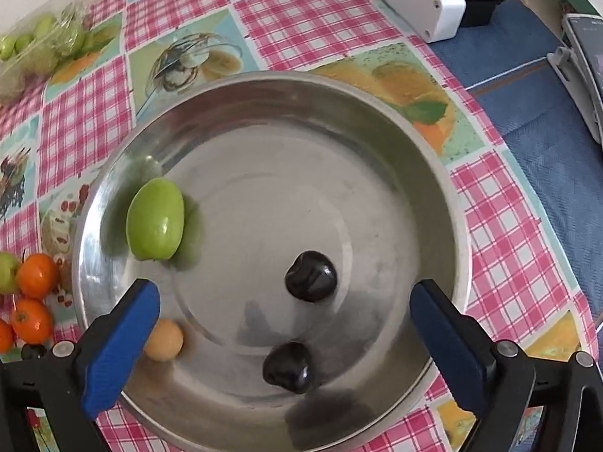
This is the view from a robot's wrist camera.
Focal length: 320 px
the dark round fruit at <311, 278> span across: 26 millimetres.
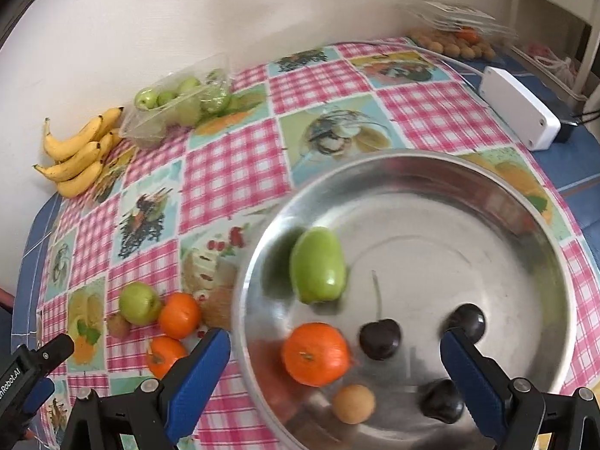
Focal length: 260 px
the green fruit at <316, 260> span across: 35 millimetres.
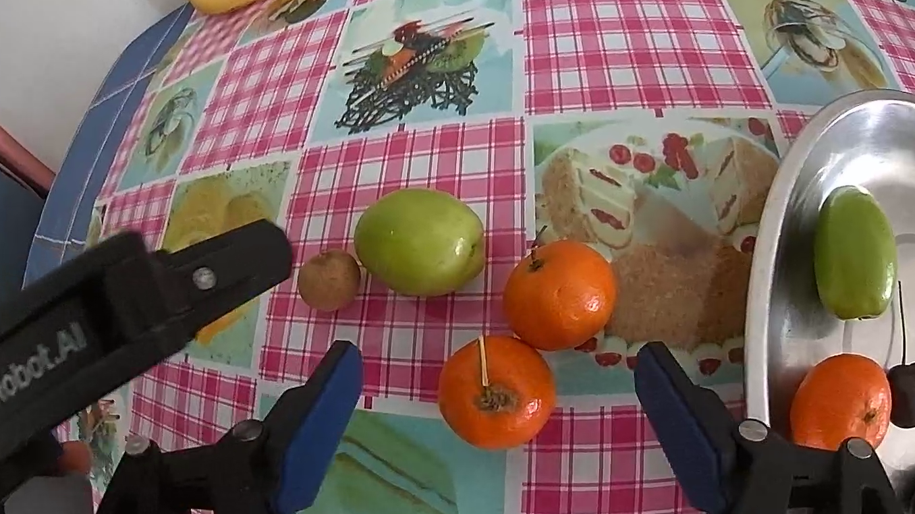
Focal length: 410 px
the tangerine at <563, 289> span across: 33 millimetres.
